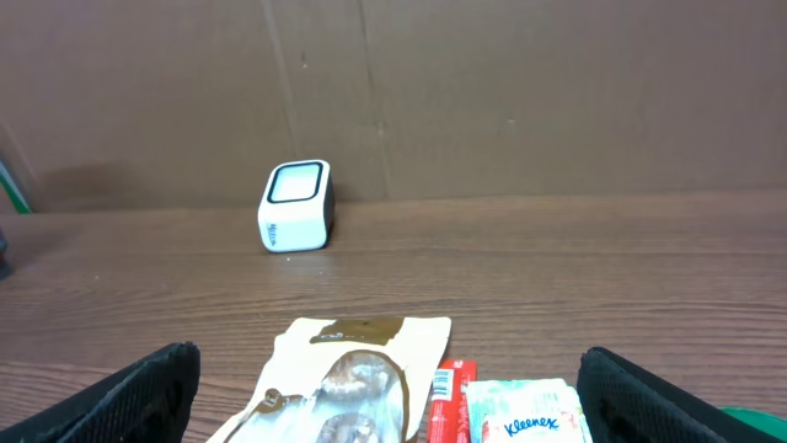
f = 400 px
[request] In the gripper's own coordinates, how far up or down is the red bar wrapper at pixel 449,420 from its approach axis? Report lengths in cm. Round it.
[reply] 17 down
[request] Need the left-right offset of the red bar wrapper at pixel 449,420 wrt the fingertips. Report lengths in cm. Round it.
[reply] 4 to the right
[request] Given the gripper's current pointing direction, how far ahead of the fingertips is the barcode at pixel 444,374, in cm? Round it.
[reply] 16
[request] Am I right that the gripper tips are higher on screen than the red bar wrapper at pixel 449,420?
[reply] yes
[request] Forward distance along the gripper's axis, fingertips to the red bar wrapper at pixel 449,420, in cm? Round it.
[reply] 12
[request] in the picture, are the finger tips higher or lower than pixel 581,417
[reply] higher
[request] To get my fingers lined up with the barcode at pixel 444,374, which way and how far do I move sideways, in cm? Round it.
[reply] 4 to the right
